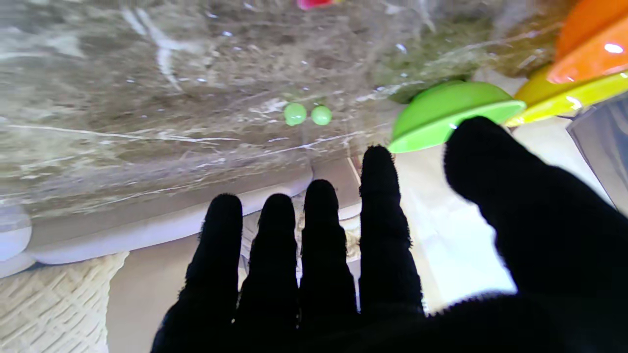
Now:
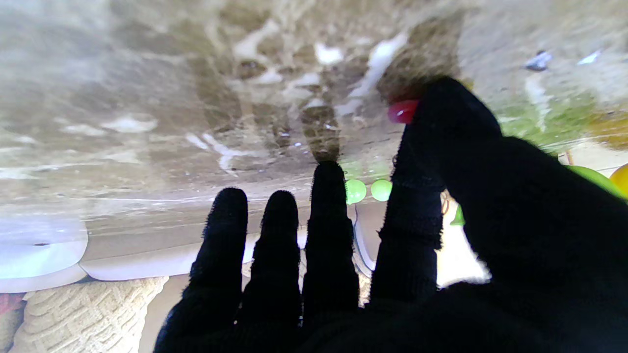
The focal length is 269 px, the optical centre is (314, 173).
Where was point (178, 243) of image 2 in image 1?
[135, 219]
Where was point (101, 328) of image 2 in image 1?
[61, 310]
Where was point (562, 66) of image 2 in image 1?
out of view
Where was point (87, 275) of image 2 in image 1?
[36, 262]
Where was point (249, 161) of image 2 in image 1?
[187, 61]
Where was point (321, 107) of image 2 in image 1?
out of view
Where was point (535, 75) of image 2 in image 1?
out of view
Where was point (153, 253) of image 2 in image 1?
[109, 230]
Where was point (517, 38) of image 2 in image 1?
out of view
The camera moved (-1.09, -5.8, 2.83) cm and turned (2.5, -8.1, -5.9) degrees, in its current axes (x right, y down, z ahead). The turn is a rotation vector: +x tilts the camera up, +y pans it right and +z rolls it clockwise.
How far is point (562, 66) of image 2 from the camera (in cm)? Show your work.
In image 1: out of view, so can't triangulate
Depth ≈ 8.0 cm
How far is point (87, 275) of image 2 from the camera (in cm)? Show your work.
In image 1: (36, 262)
Lens distortion: too large to triangulate
Depth ≈ 49.3 cm
